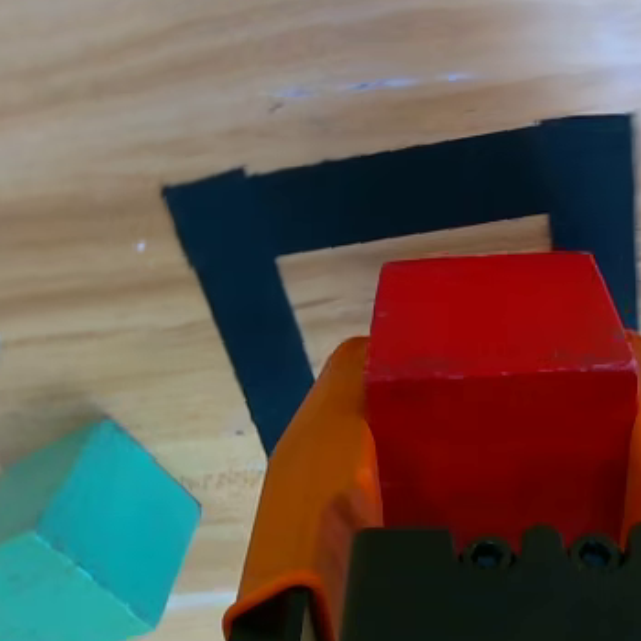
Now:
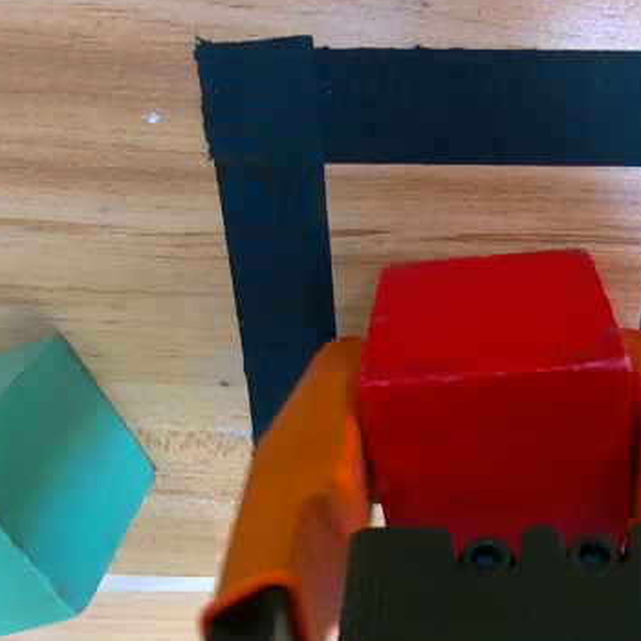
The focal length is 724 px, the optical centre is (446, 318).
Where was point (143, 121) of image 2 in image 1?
[134, 250]
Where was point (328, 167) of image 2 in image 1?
[279, 259]
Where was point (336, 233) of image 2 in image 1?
[297, 306]
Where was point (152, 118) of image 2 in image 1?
[140, 246]
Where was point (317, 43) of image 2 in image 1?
[249, 171]
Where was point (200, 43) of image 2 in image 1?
[164, 186]
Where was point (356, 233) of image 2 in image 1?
[313, 304]
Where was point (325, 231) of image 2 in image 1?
[288, 306]
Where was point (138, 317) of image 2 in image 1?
[162, 393]
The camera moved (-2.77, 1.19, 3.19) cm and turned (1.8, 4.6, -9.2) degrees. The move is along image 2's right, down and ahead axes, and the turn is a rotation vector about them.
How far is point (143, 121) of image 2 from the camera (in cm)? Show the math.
In image 1: (134, 250)
Lens distortion: small
Without the rotation = (134, 250) rotated by (-1.8, -4.6, 9.2) degrees = (78, 215)
Parallax in y = 215 - 121 = 94 px
Pixels from centre = 215 - 318 = -103 px
Depth = (focal length * move down - pixels from centre * move ahead) / parallax = (724 * 1.19 - (-103) * 3.19) / 94 = (861.56 - (-328.57)) / 94 = 1190.13 / 94 = 12.7 cm
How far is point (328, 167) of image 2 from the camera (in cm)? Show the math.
In image 1: (279, 259)
Lens distortion: small
Without the rotation = (279, 259) rotated by (-1.8, -4.6, 9.2) degrees = (227, 250)
Parallax in x = 227 - 328 = -101 px
Pixels from centre = 227 - 446 = -219 px
Depth = (focal length * move right - pixels from centre * move ahead) / parallax = (724 * (-2.77) - (-219) * 3.19) / (-101) = (-2005.48 - (-698.61)) / (-101) = -1306.87 / (-101) = 12.9 cm
